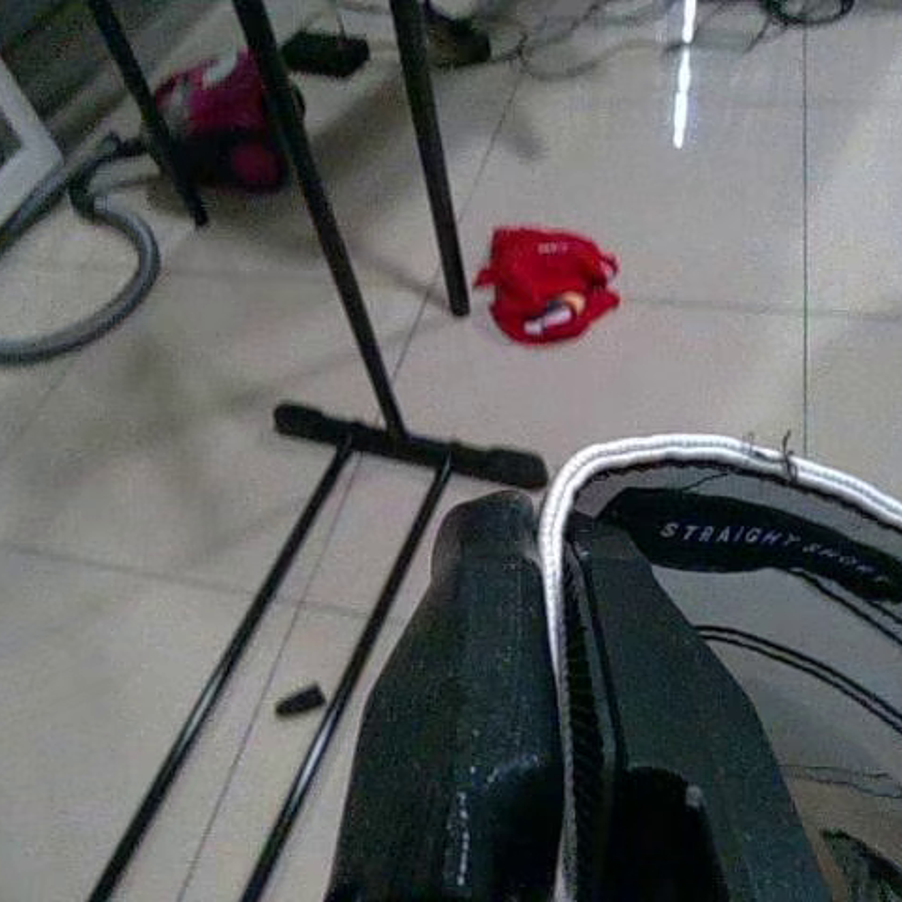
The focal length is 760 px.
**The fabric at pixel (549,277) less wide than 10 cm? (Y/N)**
N.

